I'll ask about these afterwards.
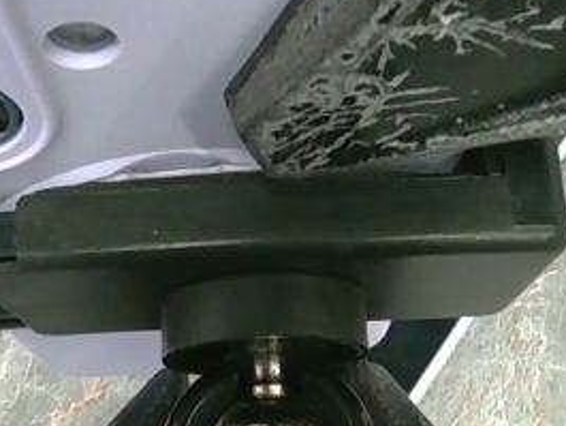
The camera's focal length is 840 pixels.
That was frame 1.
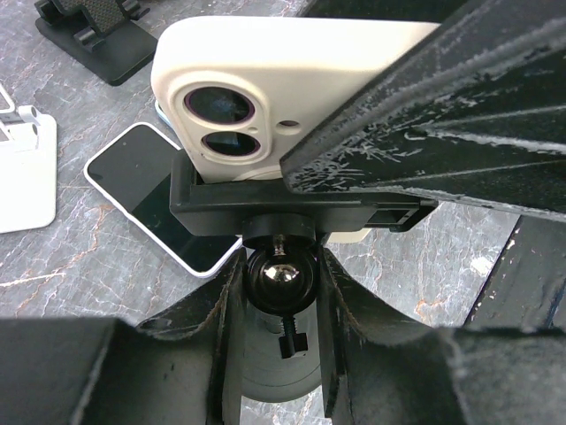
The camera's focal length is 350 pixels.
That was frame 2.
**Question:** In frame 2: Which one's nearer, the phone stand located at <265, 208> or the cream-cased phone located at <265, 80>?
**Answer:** cream-cased phone

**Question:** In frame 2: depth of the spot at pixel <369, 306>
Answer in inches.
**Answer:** 3.3

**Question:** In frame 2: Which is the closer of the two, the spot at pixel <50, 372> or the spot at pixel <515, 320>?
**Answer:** spot at pixel <50, 372>

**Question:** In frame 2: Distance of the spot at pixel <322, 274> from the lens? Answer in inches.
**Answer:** 4.7

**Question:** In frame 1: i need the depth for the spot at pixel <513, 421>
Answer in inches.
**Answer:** 10.8

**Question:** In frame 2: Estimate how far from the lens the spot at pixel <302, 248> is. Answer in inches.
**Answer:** 5.0

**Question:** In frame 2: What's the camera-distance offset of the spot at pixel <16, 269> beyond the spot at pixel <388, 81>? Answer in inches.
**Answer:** 8.3

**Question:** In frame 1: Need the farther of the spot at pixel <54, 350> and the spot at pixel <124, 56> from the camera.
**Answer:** spot at pixel <54, 350>

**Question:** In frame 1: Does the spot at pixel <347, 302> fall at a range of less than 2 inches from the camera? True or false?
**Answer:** false

